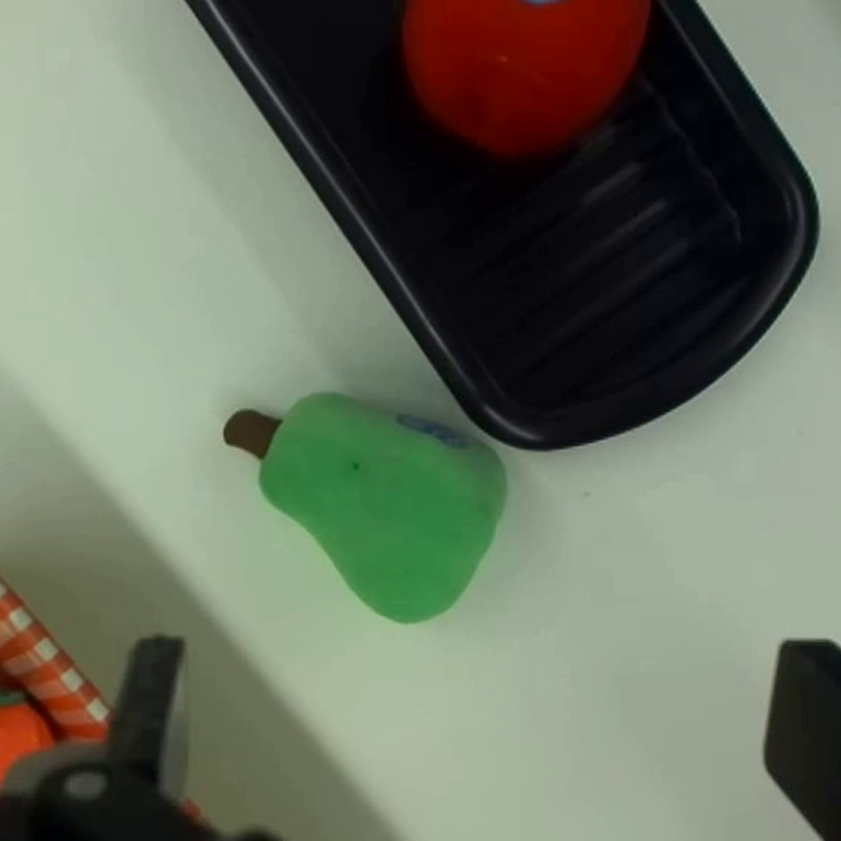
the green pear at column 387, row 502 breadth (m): 0.06
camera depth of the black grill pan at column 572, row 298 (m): 0.40
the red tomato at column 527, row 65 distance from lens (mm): 339
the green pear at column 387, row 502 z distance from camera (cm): 34
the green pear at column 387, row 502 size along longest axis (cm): 8
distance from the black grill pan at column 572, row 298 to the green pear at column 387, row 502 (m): 0.12
